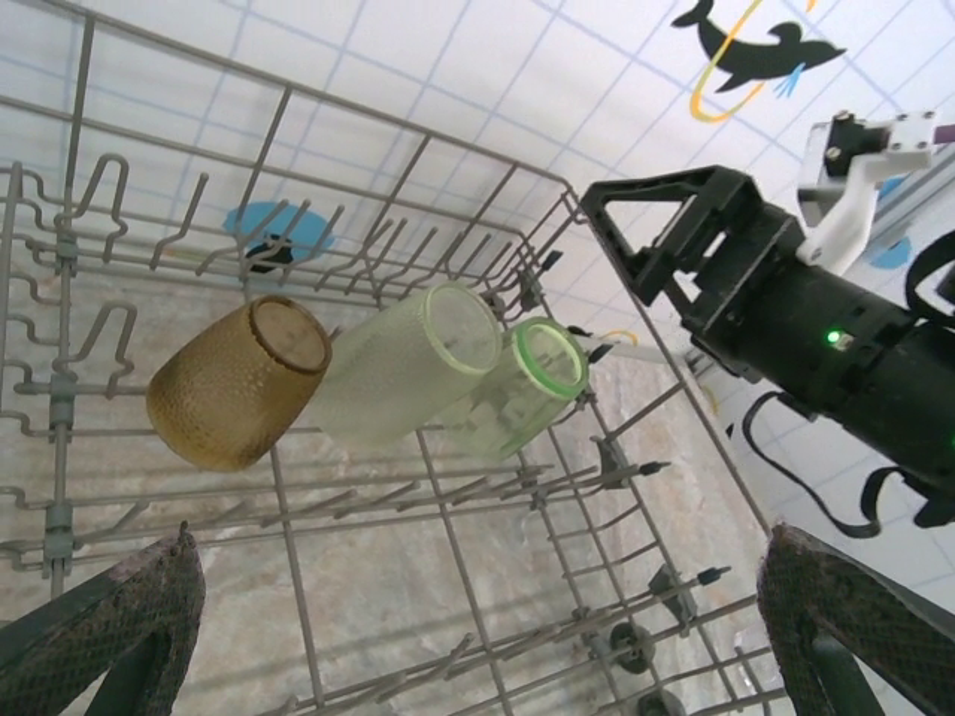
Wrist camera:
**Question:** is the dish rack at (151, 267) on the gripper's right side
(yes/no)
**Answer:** no

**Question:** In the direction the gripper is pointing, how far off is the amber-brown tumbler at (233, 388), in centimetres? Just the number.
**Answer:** 17.5

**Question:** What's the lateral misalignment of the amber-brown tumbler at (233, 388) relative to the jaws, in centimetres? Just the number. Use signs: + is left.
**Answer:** 12.0

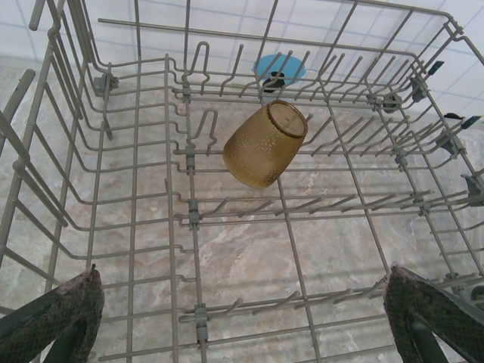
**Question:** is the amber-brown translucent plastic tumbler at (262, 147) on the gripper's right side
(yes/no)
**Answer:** yes

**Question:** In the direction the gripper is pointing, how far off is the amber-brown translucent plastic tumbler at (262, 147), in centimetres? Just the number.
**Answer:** 21.8

